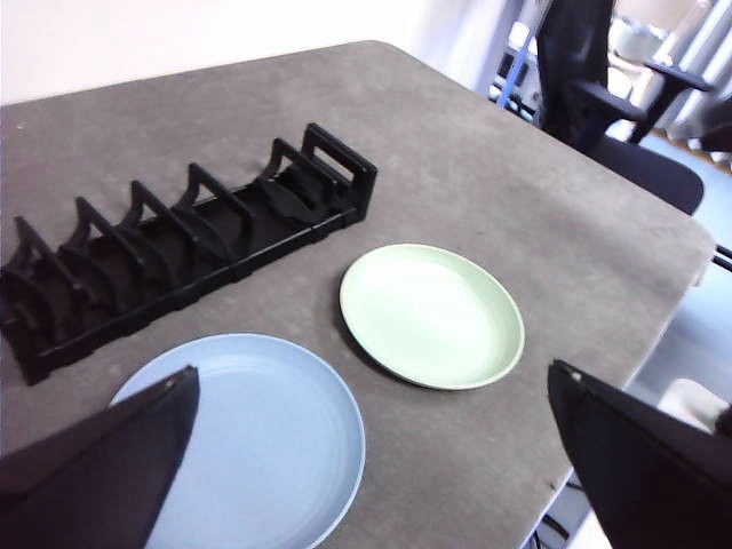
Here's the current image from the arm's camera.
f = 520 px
- With respect to the gripper, is the blue plate at (268, 479) located on the left or on the right?
= left
- What distance lies between the green plate at (426, 311) and the tips of the gripper (metres)? Leave out the unit.
= 0.448
- How much left-right adjustment before the fingers are lined up with the black plate rack at (80, 296) (metres)?
= left: 0.237
- What up/down adjustment of the end effector, in its own frame, centers it on the blue plate at (268, 479) (metres)?
= down: 0.219
- Would the hand remain short of the blue plate at (268, 479) following a 0.1 m forward move along its axis? (Y/N)
= Y
- How far in front of the end effector tip, along its axis, is the black plate rack at (80, 296) (metres)? Leave out the unit.
= 0.273
